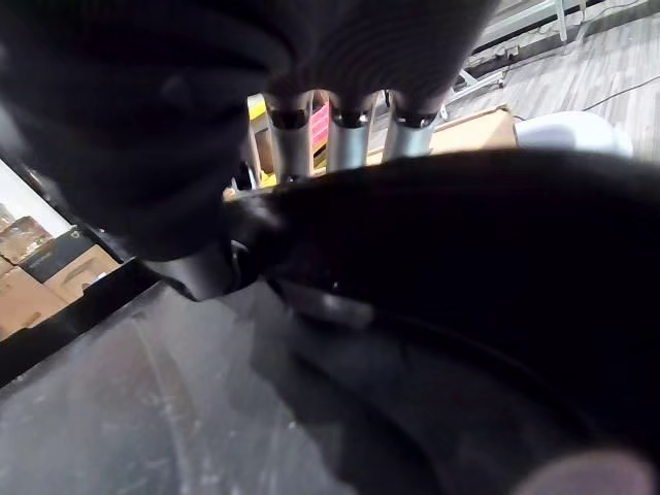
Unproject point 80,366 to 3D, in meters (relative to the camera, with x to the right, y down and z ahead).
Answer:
(-0.118, 0.051, 0.164)

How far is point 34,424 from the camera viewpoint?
0.468ft

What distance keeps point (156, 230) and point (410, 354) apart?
0.247 ft

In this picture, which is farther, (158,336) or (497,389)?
(158,336)

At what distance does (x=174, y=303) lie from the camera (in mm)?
172

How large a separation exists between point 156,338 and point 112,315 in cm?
6.9

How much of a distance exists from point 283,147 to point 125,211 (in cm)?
6.0

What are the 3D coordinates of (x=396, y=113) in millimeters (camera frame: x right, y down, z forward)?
(25, -46, 99)

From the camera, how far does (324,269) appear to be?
0.104 m

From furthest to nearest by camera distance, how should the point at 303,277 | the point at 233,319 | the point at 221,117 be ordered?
1. the point at 233,319
2. the point at 303,277
3. the point at 221,117

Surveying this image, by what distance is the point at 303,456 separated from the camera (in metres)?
0.082

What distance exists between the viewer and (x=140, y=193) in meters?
0.066

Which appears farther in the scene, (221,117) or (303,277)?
(303,277)

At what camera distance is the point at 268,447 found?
0.287ft

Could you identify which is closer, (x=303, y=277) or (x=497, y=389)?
(x=497, y=389)

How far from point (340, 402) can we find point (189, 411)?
0.177 ft

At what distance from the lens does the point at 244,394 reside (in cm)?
10.5

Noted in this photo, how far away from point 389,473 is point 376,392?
0.019m

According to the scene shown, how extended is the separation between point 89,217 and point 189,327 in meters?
0.087

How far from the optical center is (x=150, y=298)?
0.191 m

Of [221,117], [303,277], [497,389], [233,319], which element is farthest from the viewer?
[233,319]

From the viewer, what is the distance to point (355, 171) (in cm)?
8.7

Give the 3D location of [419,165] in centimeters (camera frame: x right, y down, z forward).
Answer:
(2.3, -2.2, 7.2)
